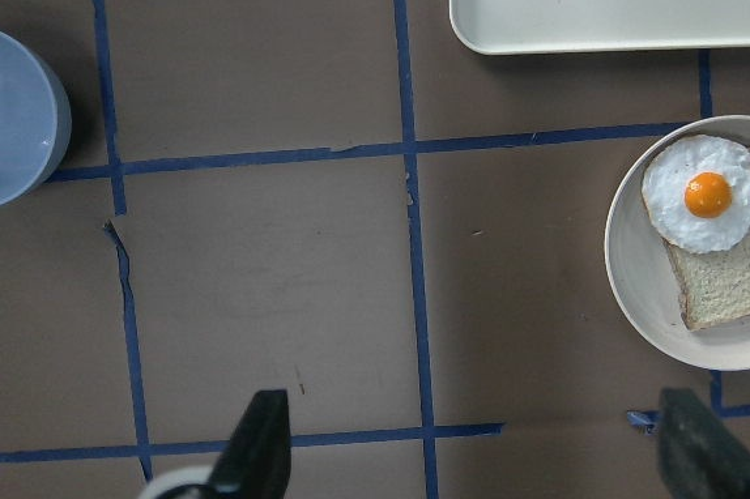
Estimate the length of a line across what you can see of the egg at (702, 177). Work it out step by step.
Physical span ≈ 9.0 cm
Opposite edges: (702, 135), (702, 252)
Span in the image = 252 − 135 = 117 px
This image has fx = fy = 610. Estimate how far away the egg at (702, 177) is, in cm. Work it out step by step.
Distance from the camera = focal length × physical span / span in the image = 610 × 9.0 / 117 = 46.9 cm
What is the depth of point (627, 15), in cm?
47.9
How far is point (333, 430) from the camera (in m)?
0.505
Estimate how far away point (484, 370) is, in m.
0.500
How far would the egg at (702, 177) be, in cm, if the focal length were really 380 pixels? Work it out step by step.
Distance from the camera = focal length × physical span / span in the image = 380 × 9.0 / 117 = 29.2 cm
